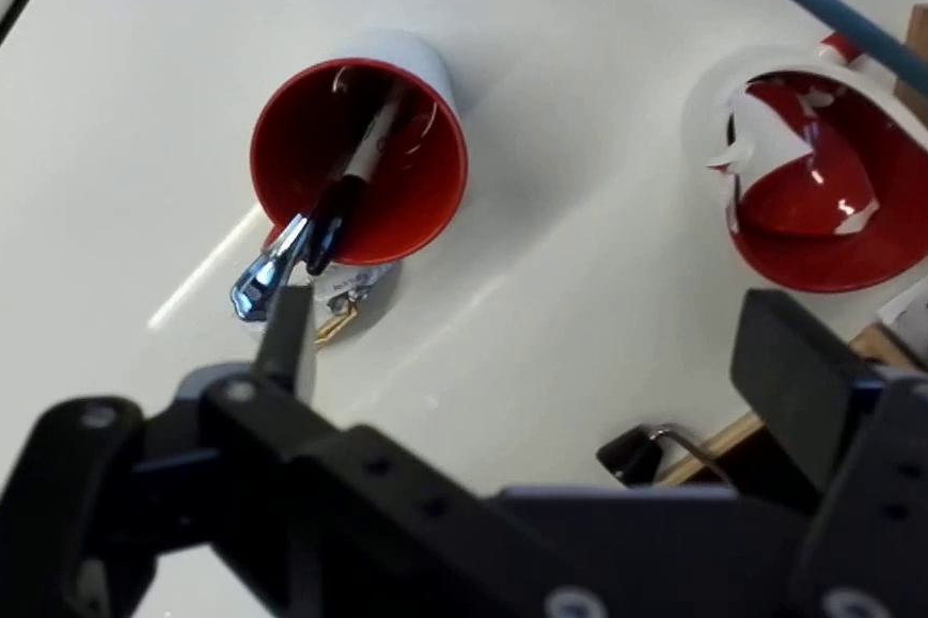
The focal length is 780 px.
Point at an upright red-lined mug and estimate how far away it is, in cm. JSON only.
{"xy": [423, 207], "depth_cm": 34.9}
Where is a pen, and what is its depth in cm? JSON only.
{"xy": [347, 184], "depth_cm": 35.8}
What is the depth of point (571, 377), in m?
0.479
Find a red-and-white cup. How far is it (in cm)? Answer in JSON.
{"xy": [807, 267], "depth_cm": 33.0}
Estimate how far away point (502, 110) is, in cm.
41.5
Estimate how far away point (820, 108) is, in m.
0.366
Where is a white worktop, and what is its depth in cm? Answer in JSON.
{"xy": [114, 138], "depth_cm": 44.8}
